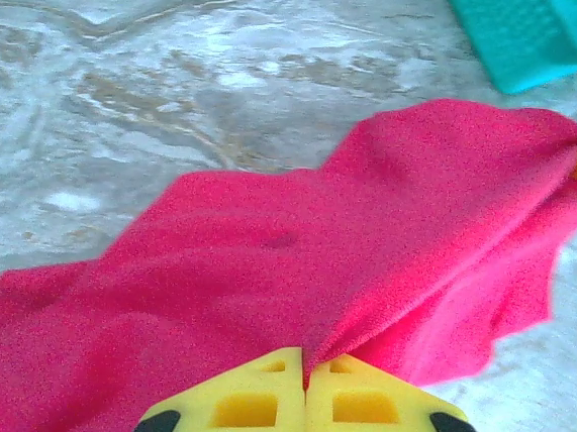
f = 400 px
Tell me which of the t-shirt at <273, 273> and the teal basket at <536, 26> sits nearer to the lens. the t-shirt
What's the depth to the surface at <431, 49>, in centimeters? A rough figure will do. roughly 40 centimeters
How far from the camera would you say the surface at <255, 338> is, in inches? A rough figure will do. roughly 8 inches
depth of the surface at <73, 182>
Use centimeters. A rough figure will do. roughly 27 centimeters
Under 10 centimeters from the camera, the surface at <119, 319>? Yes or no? no
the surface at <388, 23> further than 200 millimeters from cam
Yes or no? yes
